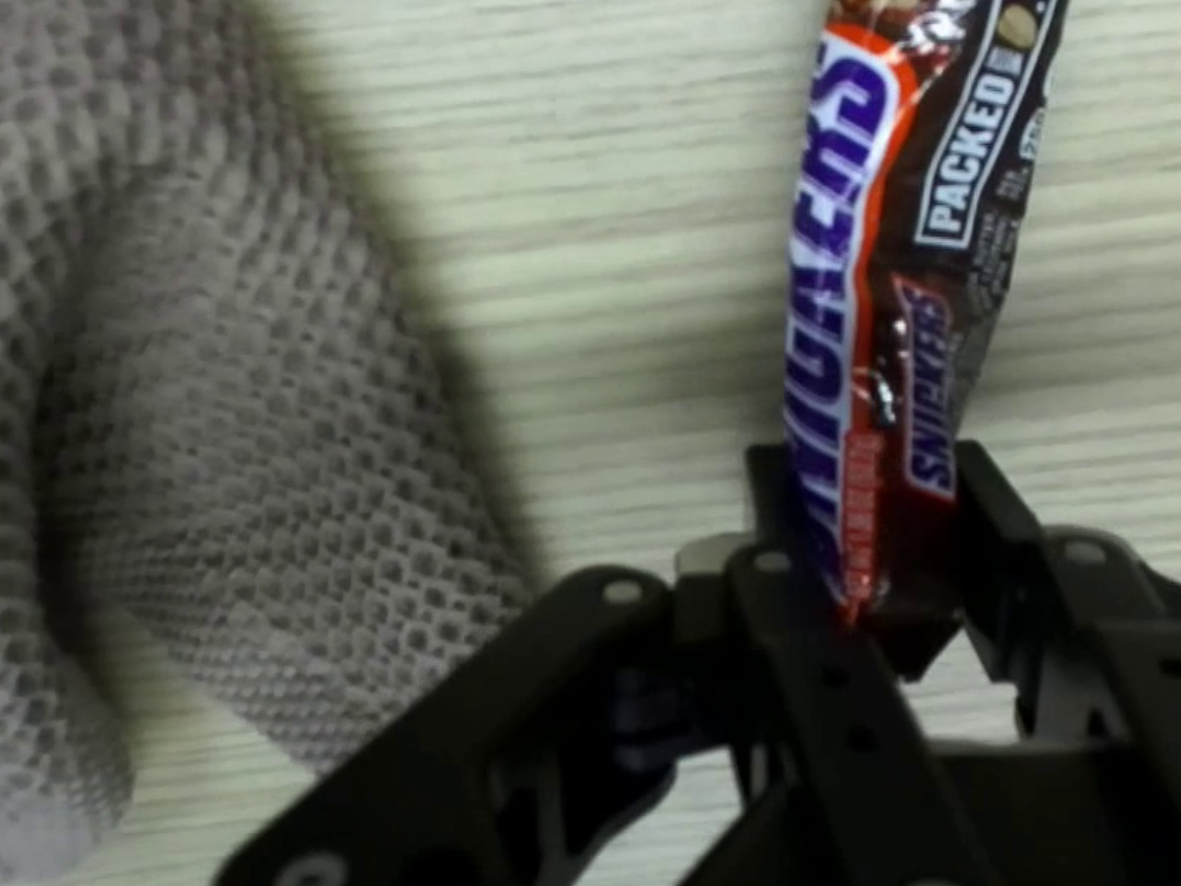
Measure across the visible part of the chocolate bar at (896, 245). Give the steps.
True span ≈ 3.0 cm
Opposite edges: (792, 225), (1010, 267)
Span in pixels = sqrt((1010 - 792)^2 + (267 - 225)^2) = 222 px
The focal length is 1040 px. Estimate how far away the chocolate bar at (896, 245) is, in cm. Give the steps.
Depth = focal length * true span / span in pixels = 1040 * 3.0 / 222 = 14.1 cm
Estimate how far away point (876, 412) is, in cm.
14.1
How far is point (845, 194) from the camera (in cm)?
13.7
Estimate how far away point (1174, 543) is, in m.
0.185
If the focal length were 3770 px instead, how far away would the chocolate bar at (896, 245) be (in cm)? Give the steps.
Depth = focal length * true span / span in pixels = 3770 * 3.0 / 222 = 50.9 cm
